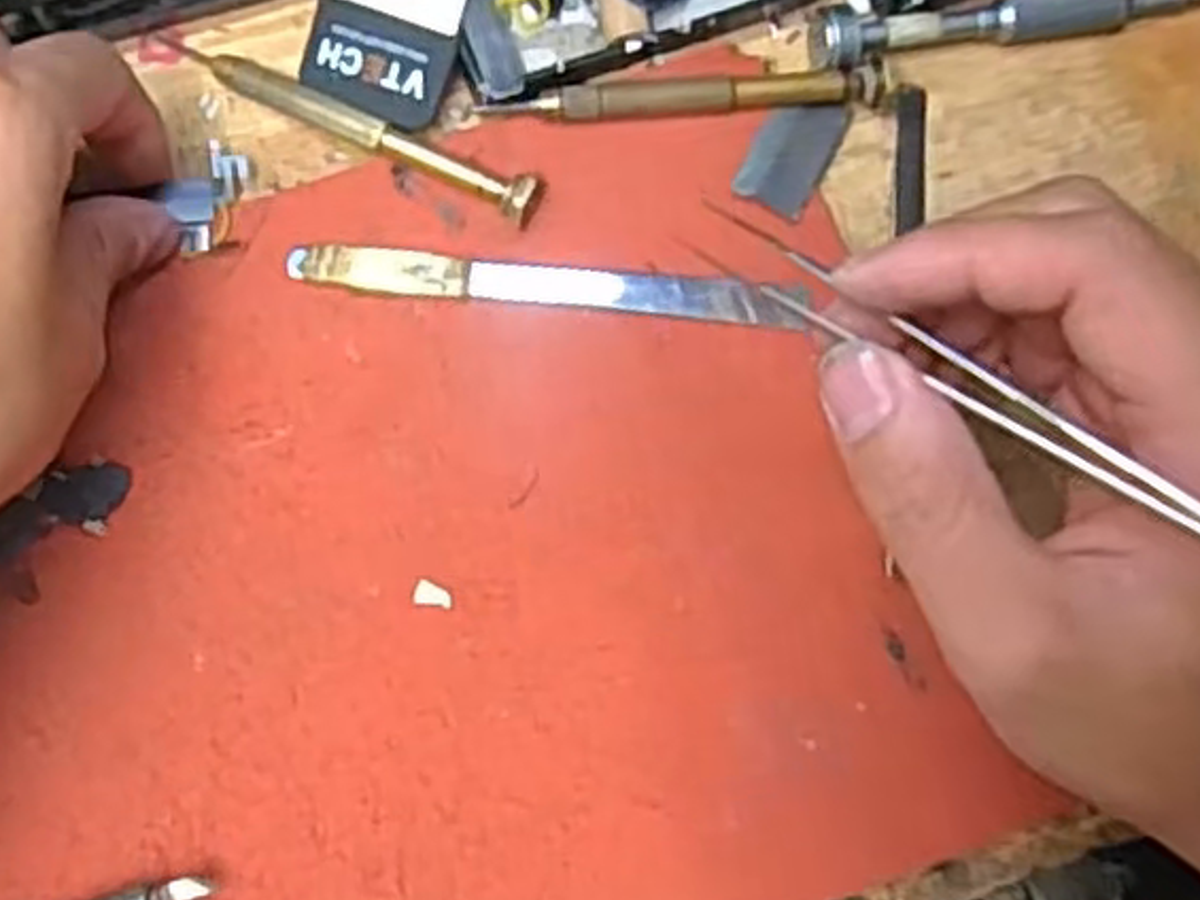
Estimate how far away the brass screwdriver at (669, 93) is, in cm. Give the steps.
Opposite edges: (497, 112), (890, 88)
True size parallel to the image plane ≈ 10.0 cm
Apparent size = √((890 − 497)² + (112 − 88)²) = 394 px
Focal length ≈ 1390 px
Distance from the camera = focal length × true size ÷ apparent size = 1390 × 10.0 ÷ 394 = 35.3 cm
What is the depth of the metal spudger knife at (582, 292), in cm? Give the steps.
Opposite edges: (285, 263), (809, 309)
True size parallel to the image plane ≈ 13.0 cm
Apparent size = √((809 − 285)² + (309 − 263)²) = 526 px
Distance from the camera = focal length × true size ÷ apparent size = 1390 × 13.0 ÷ 526 = 34.4 cm
